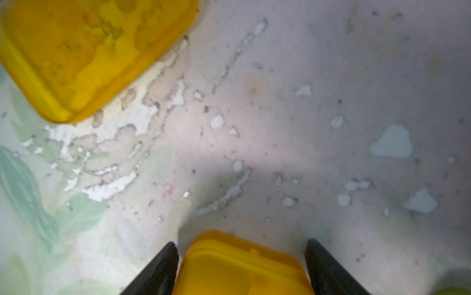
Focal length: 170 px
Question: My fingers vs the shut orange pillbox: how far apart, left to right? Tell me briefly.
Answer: 0.2 centimetres to the right, roughly.

